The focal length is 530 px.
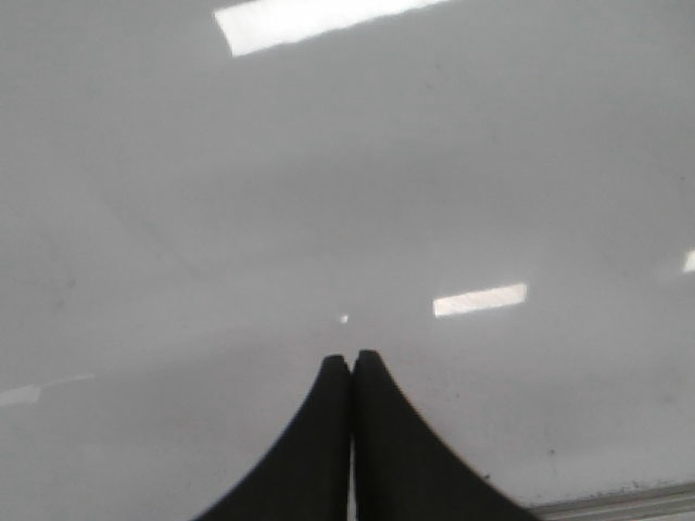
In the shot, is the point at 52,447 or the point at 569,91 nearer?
the point at 569,91

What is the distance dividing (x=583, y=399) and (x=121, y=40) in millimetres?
217

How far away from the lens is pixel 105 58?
207 millimetres

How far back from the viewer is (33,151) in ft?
0.687

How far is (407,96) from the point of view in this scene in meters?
0.196

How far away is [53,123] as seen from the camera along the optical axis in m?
0.209

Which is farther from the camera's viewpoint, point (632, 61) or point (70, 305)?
point (70, 305)

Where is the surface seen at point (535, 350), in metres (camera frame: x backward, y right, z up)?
(-0.189, 0.065, -0.036)

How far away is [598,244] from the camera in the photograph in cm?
18.6

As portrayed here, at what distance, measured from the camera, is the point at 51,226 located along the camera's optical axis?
209mm

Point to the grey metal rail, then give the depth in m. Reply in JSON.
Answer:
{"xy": [619, 503], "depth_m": 0.180}

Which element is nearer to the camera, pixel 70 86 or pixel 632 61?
pixel 632 61

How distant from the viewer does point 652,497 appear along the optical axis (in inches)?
7.01

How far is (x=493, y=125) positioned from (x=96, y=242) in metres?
0.156

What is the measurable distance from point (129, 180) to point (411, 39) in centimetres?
11.9

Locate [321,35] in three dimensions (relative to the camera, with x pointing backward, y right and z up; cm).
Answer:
(-19.9, -1.1, 8.0)

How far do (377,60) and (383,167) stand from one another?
4.0 cm

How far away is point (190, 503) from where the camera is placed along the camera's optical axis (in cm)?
20.7
